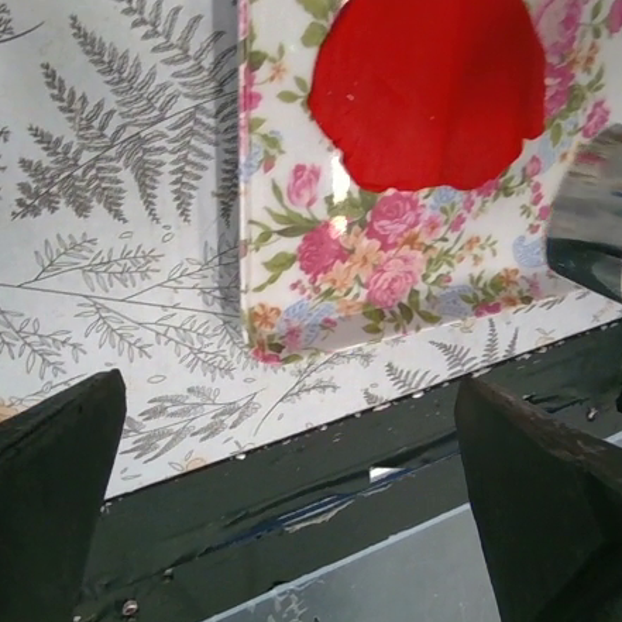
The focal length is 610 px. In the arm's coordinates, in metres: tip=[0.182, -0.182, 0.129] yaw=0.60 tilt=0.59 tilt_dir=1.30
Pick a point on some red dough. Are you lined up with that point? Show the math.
Red dough: at (423, 102)
Where the gripper would land: (154, 232)
Error right in the picture ≈ 0.121 m
Error up in the picture ≈ 0.043 m
Picture right, in the arm's axes = (cos(yaw), sin(yaw)) = (cos(0.60), sin(0.60)) = (0.825, 0.565)
Picture up, in the arm's axes = (-sin(yaw), cos(yaw)) = (-0.565, 0.825)
Move = error right * picture right + error up * picture up = 0.121 * (0.825, 0.565) + 0.043 * (-0.565, 0.825) = (0.076, 0.104) m
New position = tip + move = (0.182, -0.182) + (0.076, 0.104) = (0.258, -0.078) m
Length of the move = sqrt(0.076^2 + 0.104^2) = 0.129 m
Lined up (within 0.02 m)? 0.129 >= 0.02, so no
